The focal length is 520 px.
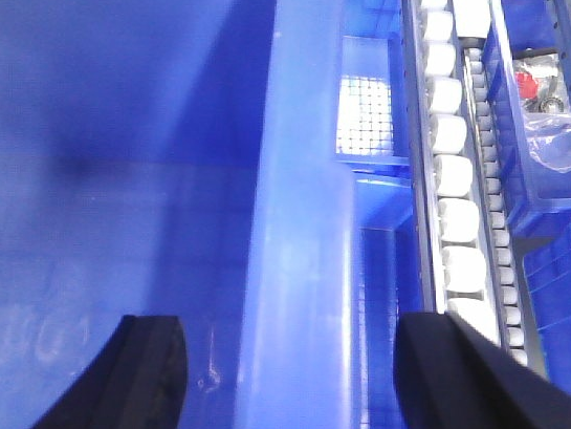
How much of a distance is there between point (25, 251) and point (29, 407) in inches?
3.35

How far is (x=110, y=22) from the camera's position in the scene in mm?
224

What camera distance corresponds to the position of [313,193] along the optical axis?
159 millimetres

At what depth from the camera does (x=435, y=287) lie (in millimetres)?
347

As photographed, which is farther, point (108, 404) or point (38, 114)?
point (38, 114)

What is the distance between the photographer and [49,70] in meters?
0.255

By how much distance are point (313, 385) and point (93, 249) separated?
0.664ft

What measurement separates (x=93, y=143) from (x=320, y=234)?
0.673 ft

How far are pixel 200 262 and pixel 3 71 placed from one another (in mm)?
138

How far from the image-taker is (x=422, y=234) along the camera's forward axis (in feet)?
1.237

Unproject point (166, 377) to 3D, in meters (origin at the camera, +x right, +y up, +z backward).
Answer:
(-0.022, -0.030, -0.098)

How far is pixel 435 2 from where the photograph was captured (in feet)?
1.483

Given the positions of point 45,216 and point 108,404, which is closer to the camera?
point 108,404

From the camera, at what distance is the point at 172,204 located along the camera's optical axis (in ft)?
1.021

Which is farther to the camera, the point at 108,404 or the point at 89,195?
the point at 89,195

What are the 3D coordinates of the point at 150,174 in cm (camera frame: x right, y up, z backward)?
(-8.3, 2.5, -32.0)

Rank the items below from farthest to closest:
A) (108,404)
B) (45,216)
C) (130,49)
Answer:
1. (45,216)
2. (130,49)
3. (108,404)

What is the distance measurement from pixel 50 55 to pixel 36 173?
0.097m

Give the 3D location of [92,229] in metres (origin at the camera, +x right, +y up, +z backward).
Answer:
(-0.111, -0.008, -0.302)

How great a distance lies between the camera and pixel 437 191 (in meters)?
0.374

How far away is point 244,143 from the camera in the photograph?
309mm

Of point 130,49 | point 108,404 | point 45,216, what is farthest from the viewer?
point 45,216

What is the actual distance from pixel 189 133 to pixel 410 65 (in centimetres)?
22.5
